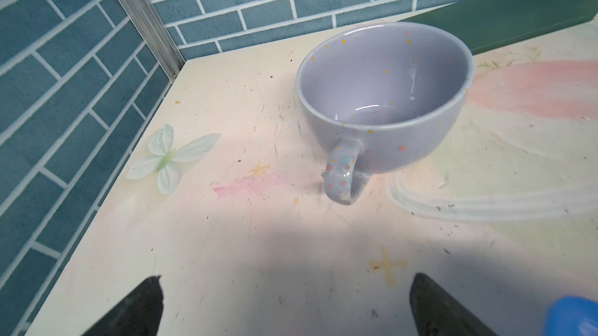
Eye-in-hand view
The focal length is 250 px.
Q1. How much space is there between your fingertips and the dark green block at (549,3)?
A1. approximately 379 millimeters

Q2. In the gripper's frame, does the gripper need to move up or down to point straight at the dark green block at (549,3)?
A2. up

